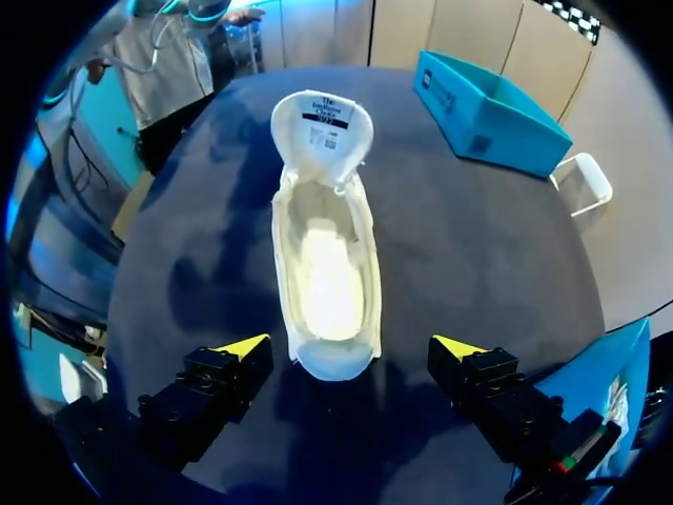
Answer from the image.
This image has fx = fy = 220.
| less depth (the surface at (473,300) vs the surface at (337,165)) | the surface at (337,165) |
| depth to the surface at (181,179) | 12.4 inches |
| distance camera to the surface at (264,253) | 10.1 inches |
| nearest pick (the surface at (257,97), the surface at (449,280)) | the surface at (449,280) |
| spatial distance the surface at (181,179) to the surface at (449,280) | 19.2 inches |
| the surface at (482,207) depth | 12.1 inches |
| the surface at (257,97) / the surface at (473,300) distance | 27.1 inches |
